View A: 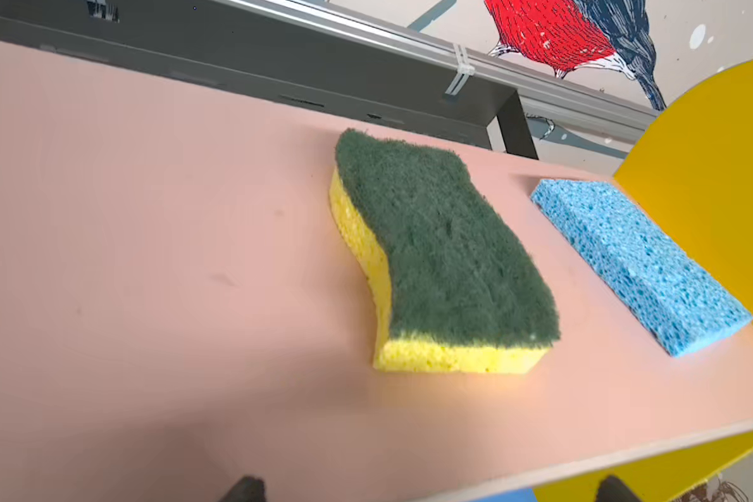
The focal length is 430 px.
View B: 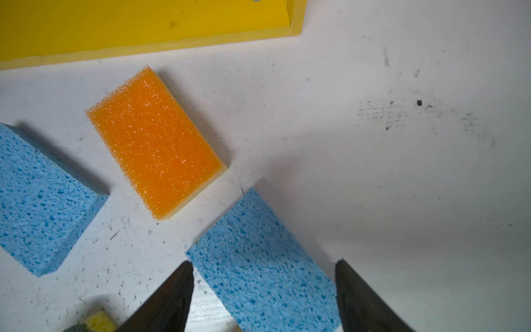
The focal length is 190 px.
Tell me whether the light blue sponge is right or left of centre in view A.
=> Right
